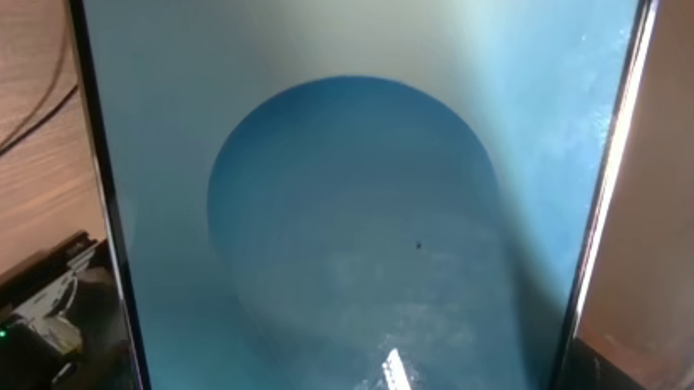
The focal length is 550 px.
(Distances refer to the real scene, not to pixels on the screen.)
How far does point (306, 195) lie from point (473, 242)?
0.027 meters

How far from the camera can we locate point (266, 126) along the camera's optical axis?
0.079m

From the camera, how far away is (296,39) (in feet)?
0.244

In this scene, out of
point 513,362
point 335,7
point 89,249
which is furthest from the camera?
point 89,249

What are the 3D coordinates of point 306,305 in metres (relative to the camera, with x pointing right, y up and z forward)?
(-0.007, -0.018, 0.089)

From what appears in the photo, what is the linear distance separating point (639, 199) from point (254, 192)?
855 millimetres

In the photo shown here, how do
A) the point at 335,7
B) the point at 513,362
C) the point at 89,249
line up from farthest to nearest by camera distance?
the point at 89,249
the point at 513,362
the point at 335,7

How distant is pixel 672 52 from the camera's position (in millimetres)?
713

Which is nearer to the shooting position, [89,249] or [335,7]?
[335,7]

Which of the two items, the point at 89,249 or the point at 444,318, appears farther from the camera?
the point at 89,249

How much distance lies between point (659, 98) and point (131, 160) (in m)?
0.816

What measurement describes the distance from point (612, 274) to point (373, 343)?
0.891 metres

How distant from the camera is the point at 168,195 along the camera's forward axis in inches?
3.29

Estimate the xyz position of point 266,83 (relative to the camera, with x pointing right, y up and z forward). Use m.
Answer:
(-0.011, 0.016, 0.077)

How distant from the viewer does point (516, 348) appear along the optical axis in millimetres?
92

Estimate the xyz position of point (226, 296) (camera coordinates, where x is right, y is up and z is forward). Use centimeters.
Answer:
(-2.0, -1.6, 8.9)

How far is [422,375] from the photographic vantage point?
95 millimetres

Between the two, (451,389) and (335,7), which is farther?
(451,389)

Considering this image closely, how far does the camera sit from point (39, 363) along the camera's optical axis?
1.622 ft

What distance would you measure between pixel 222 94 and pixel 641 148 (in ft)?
2.716

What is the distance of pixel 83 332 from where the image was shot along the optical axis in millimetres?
585

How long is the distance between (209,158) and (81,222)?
561 millimetres

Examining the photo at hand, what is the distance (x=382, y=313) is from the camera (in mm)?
90
